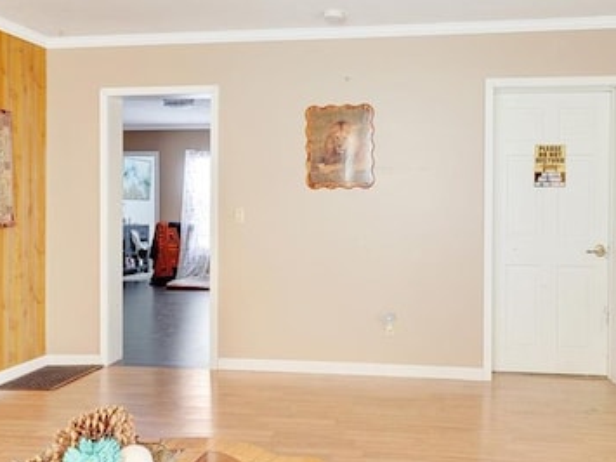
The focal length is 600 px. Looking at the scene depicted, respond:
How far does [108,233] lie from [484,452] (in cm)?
324

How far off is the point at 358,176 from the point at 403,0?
51.0 inches

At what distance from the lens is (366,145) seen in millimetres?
4374

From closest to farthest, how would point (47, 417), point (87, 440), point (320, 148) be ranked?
point (87, 440) → point (47, 417) → point (320, 148)

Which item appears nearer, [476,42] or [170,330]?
[476,42]

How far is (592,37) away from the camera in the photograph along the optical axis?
3939 mm

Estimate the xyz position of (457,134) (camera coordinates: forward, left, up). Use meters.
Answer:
(4.22, -1.08, 0.70)

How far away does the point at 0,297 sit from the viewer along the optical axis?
448 cm

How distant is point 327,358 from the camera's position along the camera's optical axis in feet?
14.8

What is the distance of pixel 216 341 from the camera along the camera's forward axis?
4696 mm

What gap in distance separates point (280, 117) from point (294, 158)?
33 centimetres

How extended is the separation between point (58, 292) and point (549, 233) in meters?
3.79

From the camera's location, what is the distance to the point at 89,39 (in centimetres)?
476

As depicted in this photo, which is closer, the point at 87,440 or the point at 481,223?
the point at 87,440

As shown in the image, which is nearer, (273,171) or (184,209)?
(273,171)

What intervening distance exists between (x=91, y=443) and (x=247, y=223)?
3.14m

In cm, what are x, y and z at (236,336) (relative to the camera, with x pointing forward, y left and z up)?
(467, 52, -79)

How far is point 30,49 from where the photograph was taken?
15.4 feet

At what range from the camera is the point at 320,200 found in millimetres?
4490

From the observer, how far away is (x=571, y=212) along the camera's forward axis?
421 cm

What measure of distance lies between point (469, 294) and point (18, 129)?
3.49m

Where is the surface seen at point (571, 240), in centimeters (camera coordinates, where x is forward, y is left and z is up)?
(422, -192, -7)

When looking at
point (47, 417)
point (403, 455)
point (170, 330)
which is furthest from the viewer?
point (170, 330)
